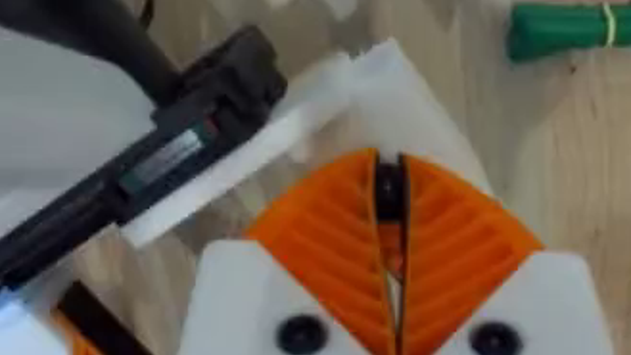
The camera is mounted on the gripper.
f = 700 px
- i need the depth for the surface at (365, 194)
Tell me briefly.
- From the lens, the surface at (365, 194) is about 0.174 meters away.
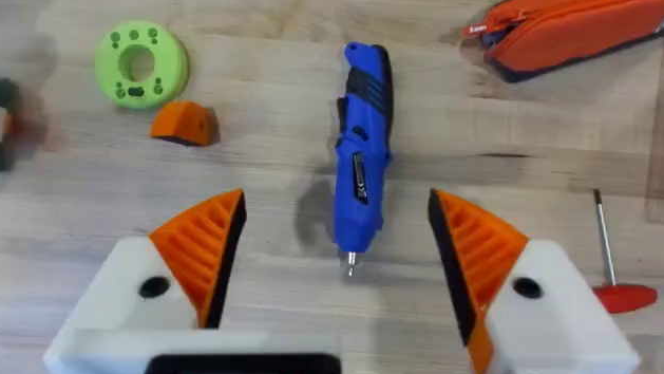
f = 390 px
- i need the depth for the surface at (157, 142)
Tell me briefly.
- From the lens, the surface at (157, 142) is about 0.407 meters away.
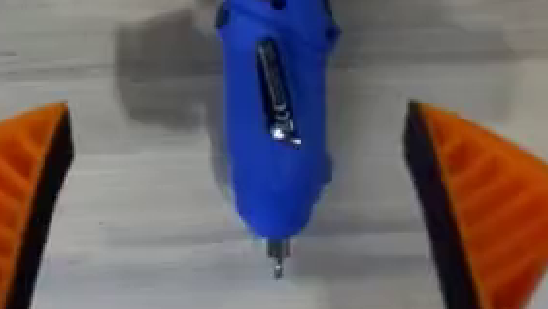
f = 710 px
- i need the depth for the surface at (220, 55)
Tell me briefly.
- From the lens, the surface at (220, 55) is about 0.344 meters away.
